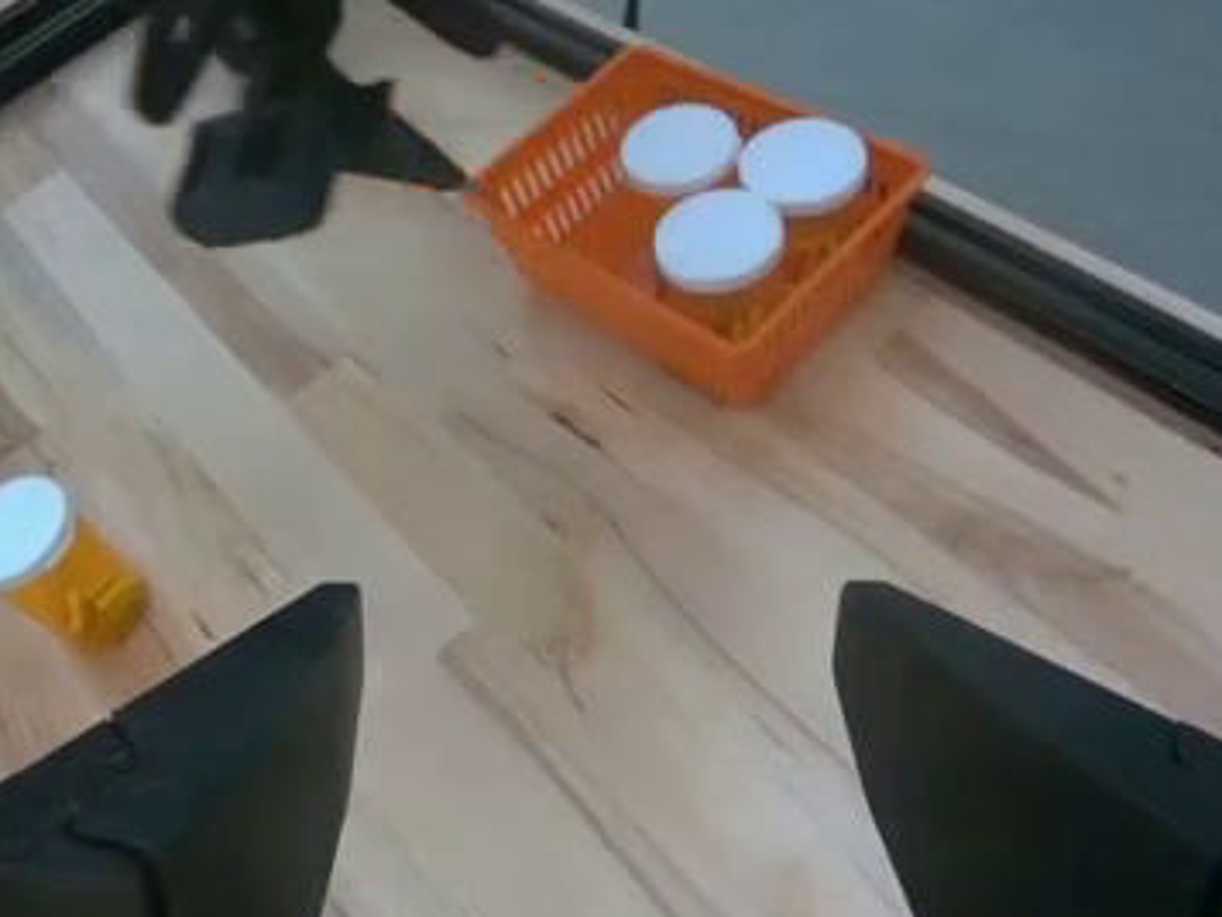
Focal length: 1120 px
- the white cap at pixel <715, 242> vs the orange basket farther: The orange basket
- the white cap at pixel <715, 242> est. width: 1.7 inches
